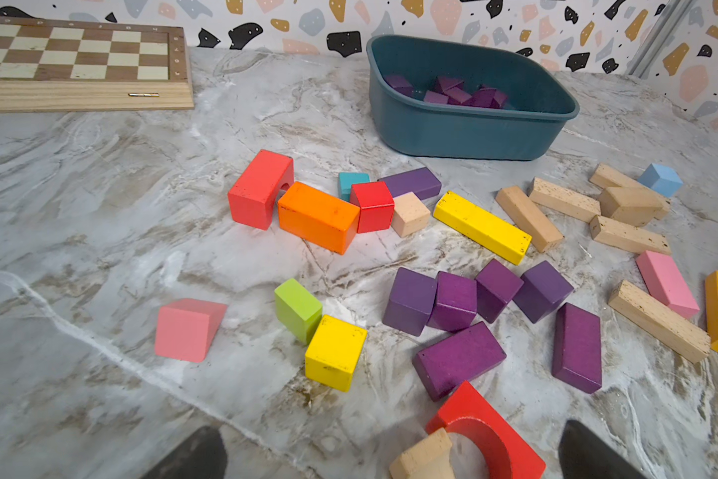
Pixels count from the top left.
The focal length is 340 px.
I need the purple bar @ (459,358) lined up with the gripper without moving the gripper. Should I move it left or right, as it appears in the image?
left

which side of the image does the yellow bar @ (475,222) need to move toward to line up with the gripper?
left

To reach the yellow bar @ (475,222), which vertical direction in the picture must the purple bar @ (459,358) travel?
up

